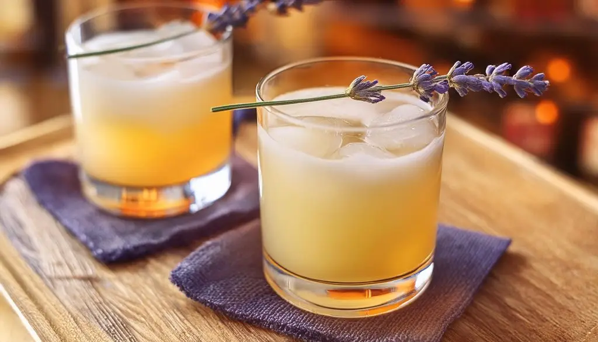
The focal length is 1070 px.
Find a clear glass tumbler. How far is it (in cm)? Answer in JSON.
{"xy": [348, 189], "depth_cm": 46.7}
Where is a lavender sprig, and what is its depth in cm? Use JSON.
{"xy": [429, 86], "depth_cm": 46.2}
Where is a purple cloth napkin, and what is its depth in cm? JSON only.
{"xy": [138, 232], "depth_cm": 57.2}
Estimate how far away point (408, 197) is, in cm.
47.9
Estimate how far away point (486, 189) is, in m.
0.620
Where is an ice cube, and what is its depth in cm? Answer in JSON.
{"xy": [310, 137], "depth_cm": 46.4}
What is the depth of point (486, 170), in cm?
64.1
